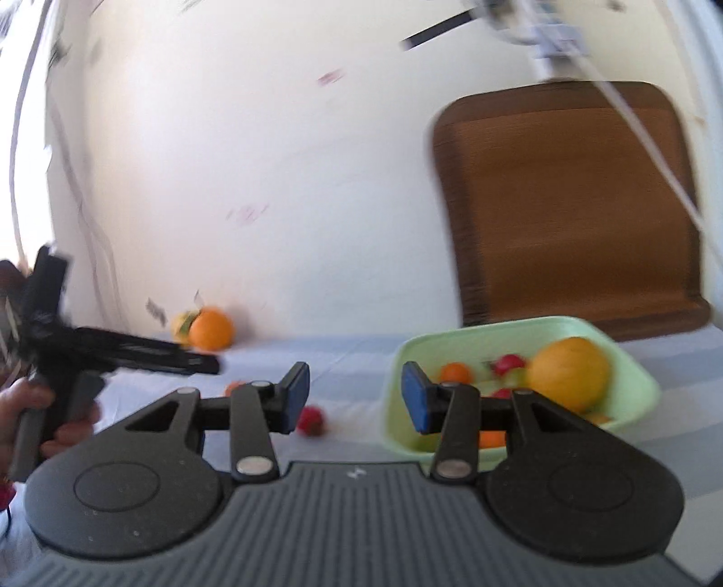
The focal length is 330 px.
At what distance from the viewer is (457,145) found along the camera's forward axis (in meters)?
0.37

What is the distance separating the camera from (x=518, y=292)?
15.92 inches

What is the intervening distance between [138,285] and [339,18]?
75.4 cm

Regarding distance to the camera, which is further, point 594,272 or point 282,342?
point 282,342

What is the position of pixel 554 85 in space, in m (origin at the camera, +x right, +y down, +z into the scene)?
(0.245, -0.250, 0.299)

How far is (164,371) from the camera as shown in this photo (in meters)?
0.22

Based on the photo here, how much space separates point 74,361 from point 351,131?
16.98 inches

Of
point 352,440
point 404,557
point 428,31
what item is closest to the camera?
point 404,557

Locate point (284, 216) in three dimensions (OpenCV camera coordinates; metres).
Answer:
(-0.111, -0.118, 0.524)

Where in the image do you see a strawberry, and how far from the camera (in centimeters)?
(311, 421), 26.7 centimeters

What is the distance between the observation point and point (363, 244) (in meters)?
0.49

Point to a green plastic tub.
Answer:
(632, 384)

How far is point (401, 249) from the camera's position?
470 mm

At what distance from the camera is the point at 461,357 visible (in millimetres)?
304

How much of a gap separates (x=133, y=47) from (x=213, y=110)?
406 mm

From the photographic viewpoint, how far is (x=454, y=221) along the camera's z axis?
1.345 feet

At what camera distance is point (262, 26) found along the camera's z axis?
42.8cm

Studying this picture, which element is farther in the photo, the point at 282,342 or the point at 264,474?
the point at 282,342

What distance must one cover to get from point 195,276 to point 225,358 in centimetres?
22.9
